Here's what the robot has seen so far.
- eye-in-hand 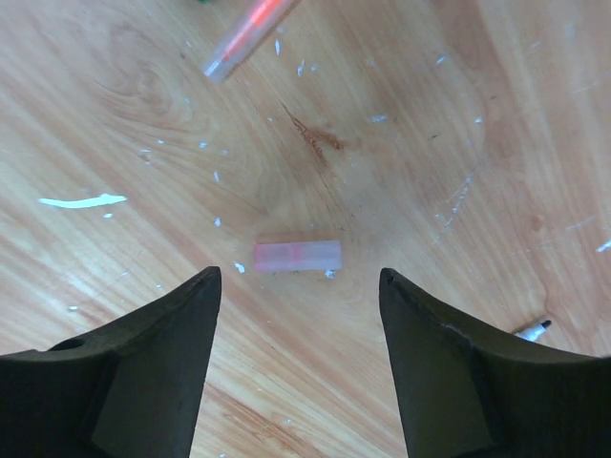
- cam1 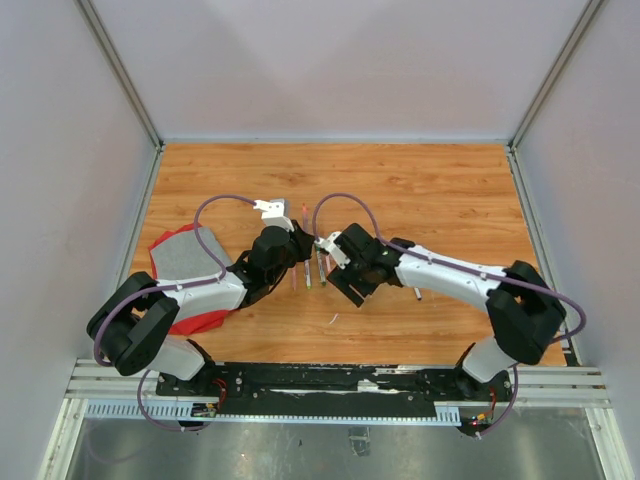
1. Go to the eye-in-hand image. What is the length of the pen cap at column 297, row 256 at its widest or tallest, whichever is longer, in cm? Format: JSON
{"answer_cm": 4.1}
